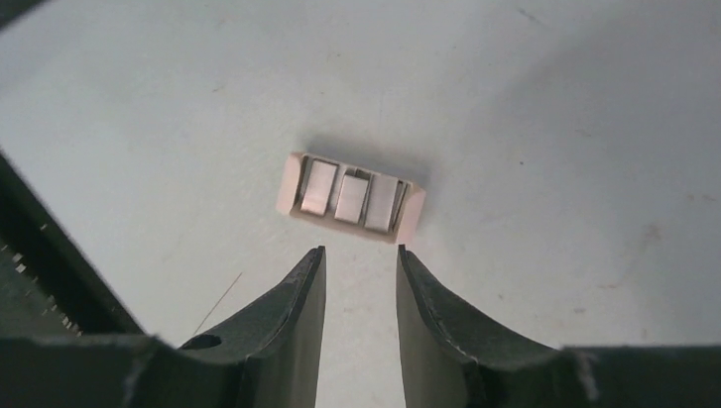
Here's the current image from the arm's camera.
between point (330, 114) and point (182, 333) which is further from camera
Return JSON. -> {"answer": "point (182, 333)"}
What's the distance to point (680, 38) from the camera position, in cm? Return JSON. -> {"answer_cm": 18.5}
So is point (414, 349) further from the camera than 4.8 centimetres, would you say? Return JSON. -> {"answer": true}
